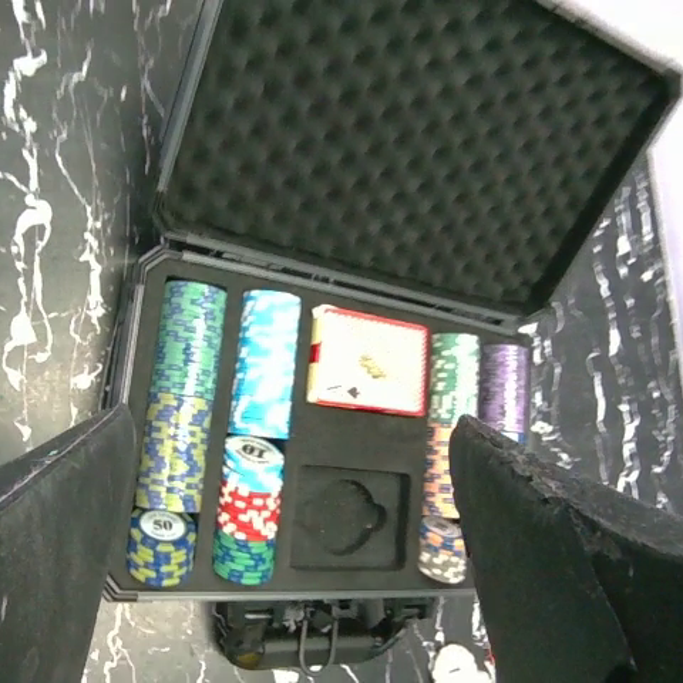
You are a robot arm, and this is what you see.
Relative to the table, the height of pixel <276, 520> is 5.8 cm.
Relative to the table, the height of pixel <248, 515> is 6.5 cm.
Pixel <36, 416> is 0.0 cm above the table.
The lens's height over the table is 41.5 cm.
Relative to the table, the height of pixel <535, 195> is 9.7 cm.
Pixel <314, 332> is 5.6 cm above the table.
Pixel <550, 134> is 12.4 cm above the table.
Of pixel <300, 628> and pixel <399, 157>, pixel <399, 157> is higher.
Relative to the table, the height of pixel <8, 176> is 0.0 cm.
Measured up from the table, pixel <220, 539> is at 5.6 cm.
